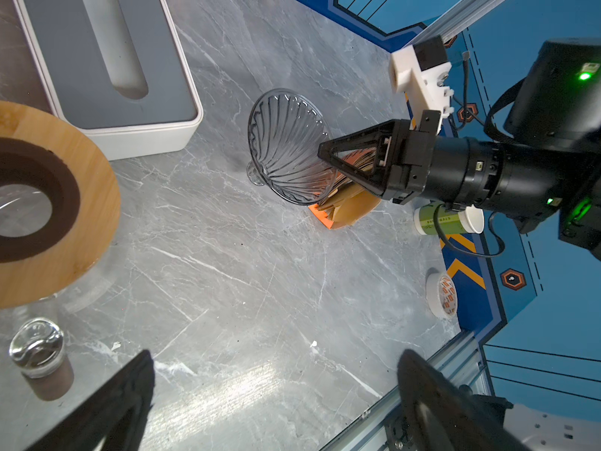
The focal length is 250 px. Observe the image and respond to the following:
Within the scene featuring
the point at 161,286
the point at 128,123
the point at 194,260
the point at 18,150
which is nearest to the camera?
the point at 18,150

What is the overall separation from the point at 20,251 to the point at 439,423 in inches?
7.39

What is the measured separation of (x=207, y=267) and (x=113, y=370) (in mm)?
123

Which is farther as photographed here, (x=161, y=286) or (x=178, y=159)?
(x=178, y=159)

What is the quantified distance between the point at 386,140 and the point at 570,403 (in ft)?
2.394

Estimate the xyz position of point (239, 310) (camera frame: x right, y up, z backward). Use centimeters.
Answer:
(-7.7, -9.8, -30.8)

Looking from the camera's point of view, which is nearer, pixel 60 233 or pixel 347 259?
pixel 60 233

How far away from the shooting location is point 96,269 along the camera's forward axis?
22.4cm

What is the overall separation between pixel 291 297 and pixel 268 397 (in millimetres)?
116

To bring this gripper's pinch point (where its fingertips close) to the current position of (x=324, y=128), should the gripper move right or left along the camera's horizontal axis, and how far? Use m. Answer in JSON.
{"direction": "right", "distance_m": 0.035}

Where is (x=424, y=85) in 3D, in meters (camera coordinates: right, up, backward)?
(0.116, 0.125, -0.251)

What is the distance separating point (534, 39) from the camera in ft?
1.924

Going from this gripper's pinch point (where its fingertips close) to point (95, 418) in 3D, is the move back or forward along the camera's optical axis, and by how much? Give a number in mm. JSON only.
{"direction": "back", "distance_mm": 33}

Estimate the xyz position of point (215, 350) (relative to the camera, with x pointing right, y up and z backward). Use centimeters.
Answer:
(-9.9, -13.3, -28.2)

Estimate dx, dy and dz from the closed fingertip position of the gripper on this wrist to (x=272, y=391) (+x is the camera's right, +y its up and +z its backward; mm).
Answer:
(-27, -146, -224)

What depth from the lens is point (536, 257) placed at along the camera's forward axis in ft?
2.011

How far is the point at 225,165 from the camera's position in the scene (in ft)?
1.086

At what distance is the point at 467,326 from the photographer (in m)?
0.722

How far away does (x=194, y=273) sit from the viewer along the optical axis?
0.282 meters

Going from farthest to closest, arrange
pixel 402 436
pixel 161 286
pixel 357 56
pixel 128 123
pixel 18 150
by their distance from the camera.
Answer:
pixel 357 56, pixel 402 436, pixel 161 286, pixel 128 123, pixel 18 150

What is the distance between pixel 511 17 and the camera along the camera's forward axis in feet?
1.994

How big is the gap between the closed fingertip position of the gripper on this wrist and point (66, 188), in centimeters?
14.3

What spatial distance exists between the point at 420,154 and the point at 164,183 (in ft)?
0.858

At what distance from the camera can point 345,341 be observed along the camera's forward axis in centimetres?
41.4

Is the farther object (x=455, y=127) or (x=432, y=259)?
(x=455, y=127)

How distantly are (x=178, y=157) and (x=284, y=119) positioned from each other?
13.5 centimetres

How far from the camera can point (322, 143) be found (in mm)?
277
